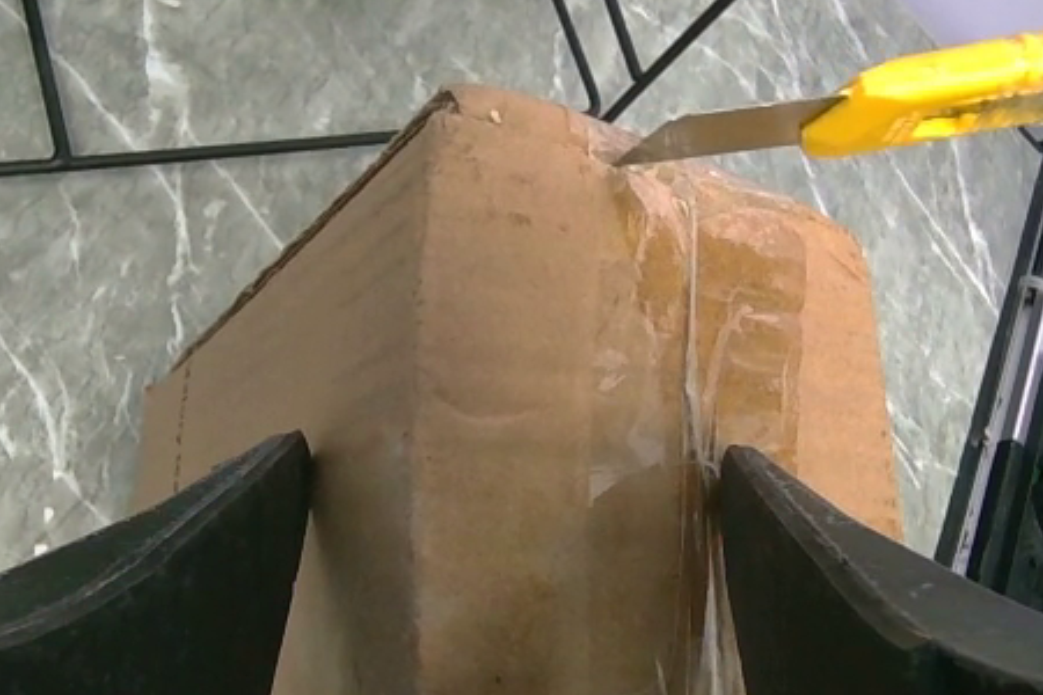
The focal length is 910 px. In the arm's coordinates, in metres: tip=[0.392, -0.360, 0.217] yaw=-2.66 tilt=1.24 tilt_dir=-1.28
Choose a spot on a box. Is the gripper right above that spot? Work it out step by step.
Box: pixel (518, 344)
Going straight down, the gripper lands at: (512, 463)
Offset right in the picture ≈ -0.011 m
Offset up in the picture ≈ 0.011 m
Picture right, in the arm's axes = (cos(yaw), sin(yaw)) = (cos(-2.66), sin(-2.66)) = (-0.886, -0.463)
Picture up, in the arm's axes = (-sin(yaw), cos(yaw)) = (0.463, -0.886)
Move = offset right · picture right + offset up · picture up = -0.011 · (-0.886, -0.463) + 0.011 · (0.463, -0.886) = (0.015, -0.005) m
New position = tip + move = (0.392, -0.360) + (0.015, -0.005) = (0.407, -0.365) m
Length of the move = √(0.015² + (-0.005)²) = 0.016 m
Lined up (within 0.02 m)? 0.016 < 0.02, so yes
